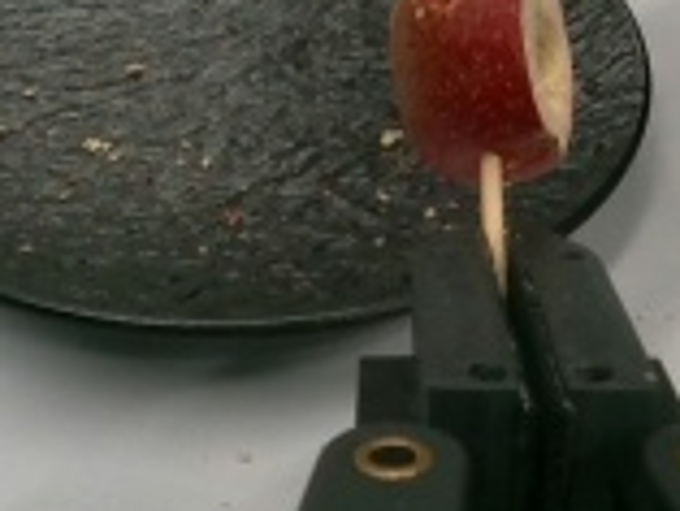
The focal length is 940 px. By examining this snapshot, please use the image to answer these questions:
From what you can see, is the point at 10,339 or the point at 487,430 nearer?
the point at 487,430

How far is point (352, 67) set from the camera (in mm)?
255

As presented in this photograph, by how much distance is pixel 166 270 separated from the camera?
192 millimetres

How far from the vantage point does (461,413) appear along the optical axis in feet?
0.259

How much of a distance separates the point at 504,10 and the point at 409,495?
7.8cm

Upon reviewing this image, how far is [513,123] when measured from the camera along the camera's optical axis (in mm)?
124

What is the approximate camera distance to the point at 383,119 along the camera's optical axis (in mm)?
240

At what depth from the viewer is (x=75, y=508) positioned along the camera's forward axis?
0.173m

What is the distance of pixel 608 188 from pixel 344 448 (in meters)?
0.148

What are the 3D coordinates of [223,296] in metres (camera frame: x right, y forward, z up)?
(-0.022, 0.185, -0.008)

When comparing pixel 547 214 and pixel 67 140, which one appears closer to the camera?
pixel 547 214

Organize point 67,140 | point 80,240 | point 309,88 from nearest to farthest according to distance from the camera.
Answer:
point 80,240 → point 67,140 → point 309,88

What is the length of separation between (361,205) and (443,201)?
0.019 metres

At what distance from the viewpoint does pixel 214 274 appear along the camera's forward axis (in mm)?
192

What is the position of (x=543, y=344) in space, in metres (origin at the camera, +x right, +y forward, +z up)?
(0.019, 0.086, -0.008)

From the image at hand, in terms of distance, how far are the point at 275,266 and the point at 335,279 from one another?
14 millimetres

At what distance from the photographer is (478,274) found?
0.101 metres

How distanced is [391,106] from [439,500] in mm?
185

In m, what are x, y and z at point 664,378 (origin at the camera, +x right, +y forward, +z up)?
(0.029, 0.082, -0.011)

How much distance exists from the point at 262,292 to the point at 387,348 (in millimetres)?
32

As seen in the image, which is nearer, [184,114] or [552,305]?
[552,305]

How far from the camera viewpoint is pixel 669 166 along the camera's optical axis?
24.6cm

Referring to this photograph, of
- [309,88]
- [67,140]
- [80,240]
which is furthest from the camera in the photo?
[309,88]
